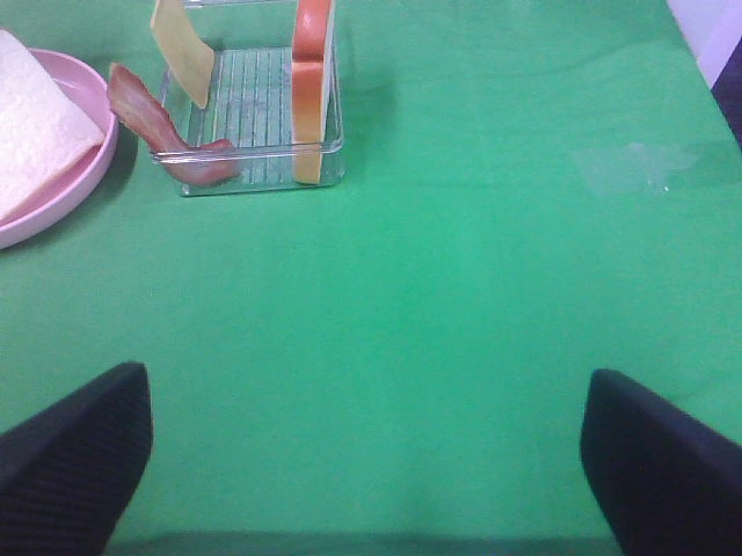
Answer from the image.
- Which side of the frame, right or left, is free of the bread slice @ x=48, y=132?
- Right
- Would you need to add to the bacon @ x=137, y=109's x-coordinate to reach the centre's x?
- Yes
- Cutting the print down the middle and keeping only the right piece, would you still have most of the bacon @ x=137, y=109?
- No
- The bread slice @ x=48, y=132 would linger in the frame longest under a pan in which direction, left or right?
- Left
